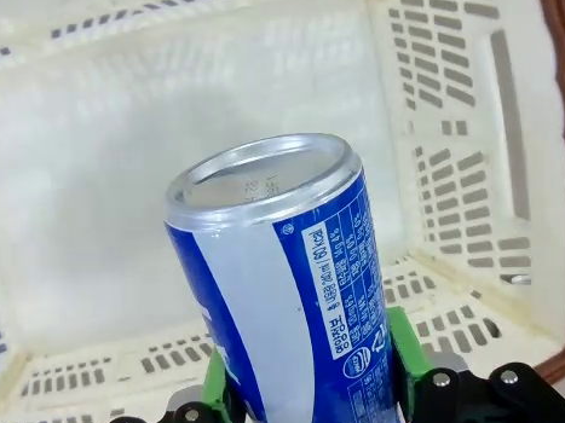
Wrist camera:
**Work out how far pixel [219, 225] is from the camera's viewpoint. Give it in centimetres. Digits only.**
9.1

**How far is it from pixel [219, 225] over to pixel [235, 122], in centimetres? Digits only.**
24.7

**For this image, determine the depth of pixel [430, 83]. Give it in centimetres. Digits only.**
28.2

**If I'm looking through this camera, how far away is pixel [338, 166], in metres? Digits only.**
0.098

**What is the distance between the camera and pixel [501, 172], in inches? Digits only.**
9.2

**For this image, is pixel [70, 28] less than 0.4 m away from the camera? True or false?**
True

